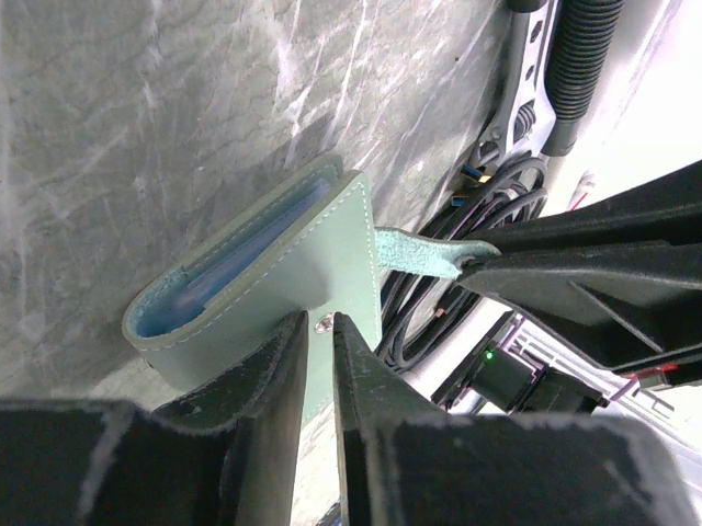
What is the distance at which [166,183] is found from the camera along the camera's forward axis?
104 mm

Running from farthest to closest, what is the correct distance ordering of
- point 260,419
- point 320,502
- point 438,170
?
point 320,502
point 438,170
point 260,419

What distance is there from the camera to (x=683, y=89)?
0.536 meters

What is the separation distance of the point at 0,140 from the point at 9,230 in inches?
0.66

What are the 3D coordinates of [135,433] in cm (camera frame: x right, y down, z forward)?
(-1.7, 1.3, 3.6)

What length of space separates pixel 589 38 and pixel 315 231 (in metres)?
0.177

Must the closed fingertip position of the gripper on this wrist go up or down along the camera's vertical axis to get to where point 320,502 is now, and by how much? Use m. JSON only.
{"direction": "down", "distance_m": 0.179}

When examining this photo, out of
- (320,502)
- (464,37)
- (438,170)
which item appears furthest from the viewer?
(320,502)

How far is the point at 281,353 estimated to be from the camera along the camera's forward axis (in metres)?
0.106

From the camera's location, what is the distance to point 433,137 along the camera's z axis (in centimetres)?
19.4

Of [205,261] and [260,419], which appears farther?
[205,261]

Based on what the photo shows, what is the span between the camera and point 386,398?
3.21 inches

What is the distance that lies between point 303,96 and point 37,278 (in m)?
0.075

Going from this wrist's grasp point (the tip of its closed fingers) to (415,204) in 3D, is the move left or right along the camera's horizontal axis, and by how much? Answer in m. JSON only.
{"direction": "right", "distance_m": 0.039}

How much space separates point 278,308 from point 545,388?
495mm

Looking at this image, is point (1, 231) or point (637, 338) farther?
point (637, 338)

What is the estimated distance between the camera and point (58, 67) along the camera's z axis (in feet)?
0.247

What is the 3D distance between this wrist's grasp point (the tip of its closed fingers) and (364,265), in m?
0.025

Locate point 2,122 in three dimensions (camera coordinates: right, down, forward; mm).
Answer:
(-55, -22, 73)

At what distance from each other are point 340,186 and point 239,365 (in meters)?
0.055

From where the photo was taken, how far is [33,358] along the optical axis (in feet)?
0.328

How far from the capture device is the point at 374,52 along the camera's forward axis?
5.36 inches

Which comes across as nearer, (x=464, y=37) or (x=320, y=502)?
(x=464, y=37)

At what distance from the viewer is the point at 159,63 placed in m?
0.088

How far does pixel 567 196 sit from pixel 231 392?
33.7cm

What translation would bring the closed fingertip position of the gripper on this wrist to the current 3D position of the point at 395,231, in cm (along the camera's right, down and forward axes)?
(2.6, -2.9, 1.6)

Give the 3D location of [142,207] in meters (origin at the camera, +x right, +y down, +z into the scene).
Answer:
(-0.046, -0.012, 0.102)
